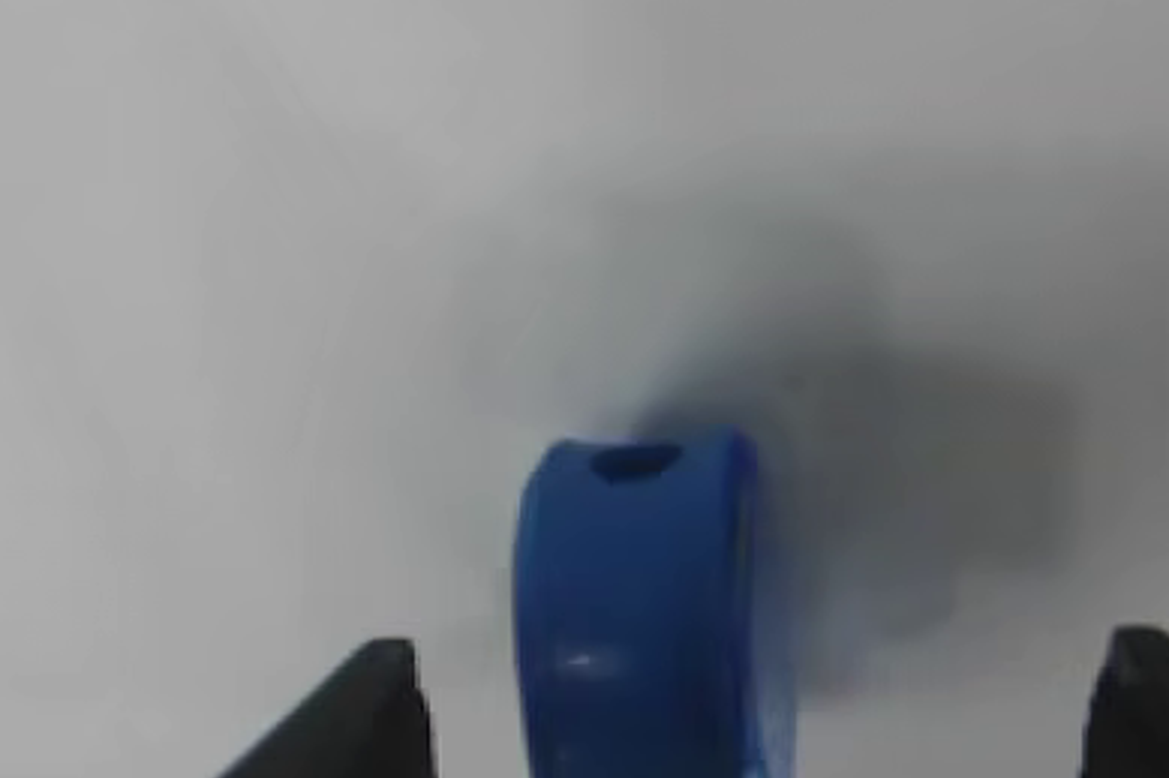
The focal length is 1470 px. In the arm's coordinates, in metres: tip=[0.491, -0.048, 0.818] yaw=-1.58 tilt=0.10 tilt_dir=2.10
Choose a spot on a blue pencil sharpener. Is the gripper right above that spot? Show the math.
Blue pencil sharpener: at (647, 683)
Going straight down, the gripper lands at: (749, 676)
Gap right in the picture: about -0.008 m
Gap up in the picture: about 0.003 m
Picture right, in the arm's axes = (cos(yaw), sin(yaw)) = (cos(-1.58), sin(-1.58)) = (-0.009, -1.000)
Picture up, in the arm's axes = (-sin(yaw), cos(yaw)) = (1.000, -0.009)
Move = gap right * picture right + gap up * picture up = -0.008 * (-0.009, -1.000) + 0.003 * (1.000, -0.009) = (0.003, 0.008) m
Goal = tip + move = (0.491, -0.048) + (0.003, 0.008) = (0.494, -0.040) m
Distance to move = sqrt(0.003^2 + 0.008^2) = 0.009 m
Lined up (within 0.02 m)? 0.009 < 0.02, so yes
